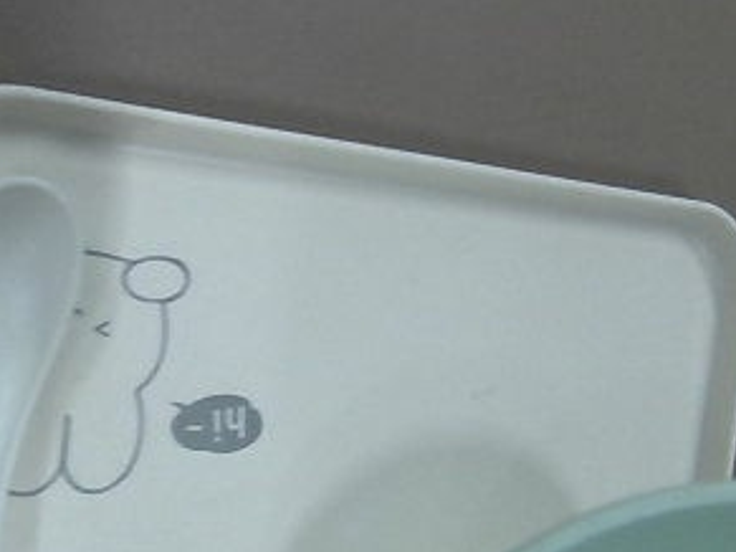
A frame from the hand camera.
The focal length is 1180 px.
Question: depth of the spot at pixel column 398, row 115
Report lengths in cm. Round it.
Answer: 35

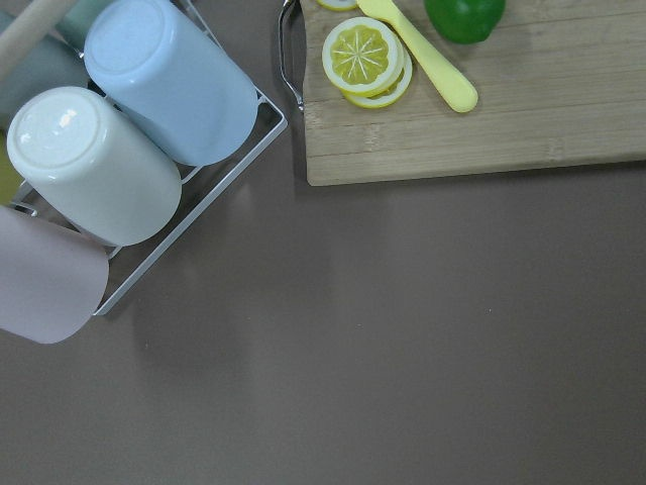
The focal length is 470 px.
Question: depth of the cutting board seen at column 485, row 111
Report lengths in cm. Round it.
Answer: 36

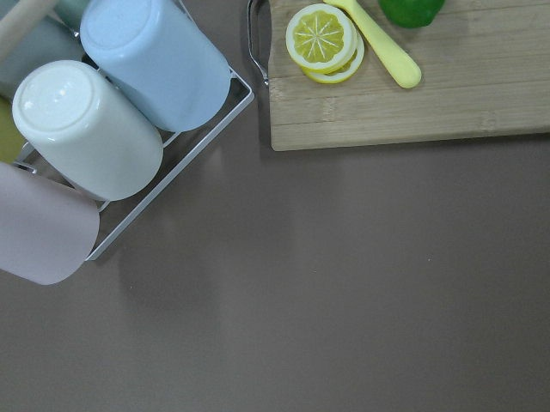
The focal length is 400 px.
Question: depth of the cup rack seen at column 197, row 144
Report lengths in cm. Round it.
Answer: 38

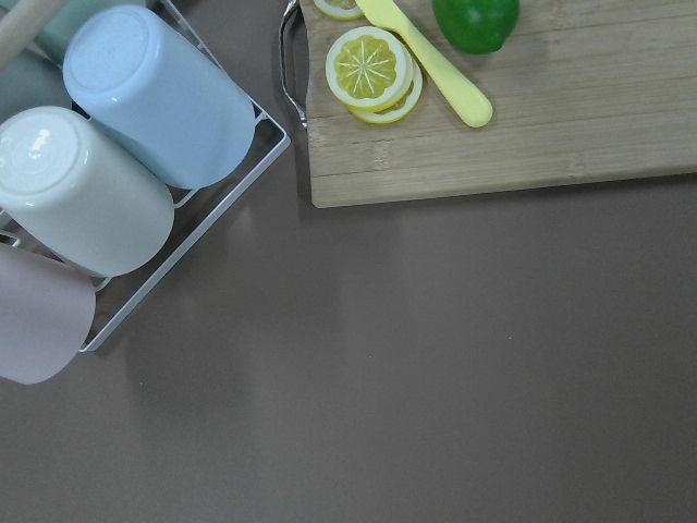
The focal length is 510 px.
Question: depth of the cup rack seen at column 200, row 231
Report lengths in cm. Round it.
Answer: 39

